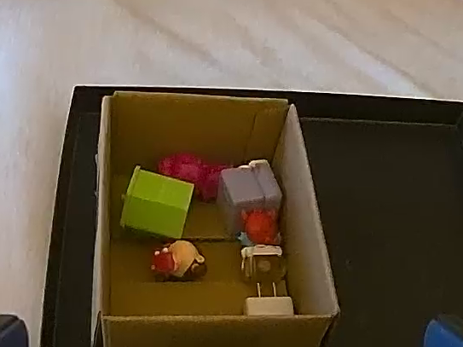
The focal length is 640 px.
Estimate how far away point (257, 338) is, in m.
0.380
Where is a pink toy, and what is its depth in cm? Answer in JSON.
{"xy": [188, 169], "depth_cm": 49.8}
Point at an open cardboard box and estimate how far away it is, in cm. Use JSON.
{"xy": [214, 343], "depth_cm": 37.7}
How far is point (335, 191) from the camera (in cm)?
55.4
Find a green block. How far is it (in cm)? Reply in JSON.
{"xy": [159, 201], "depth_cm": 45.2}
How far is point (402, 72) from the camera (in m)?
0.693
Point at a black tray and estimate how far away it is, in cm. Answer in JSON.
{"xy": [406, 234], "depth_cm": 53.3}
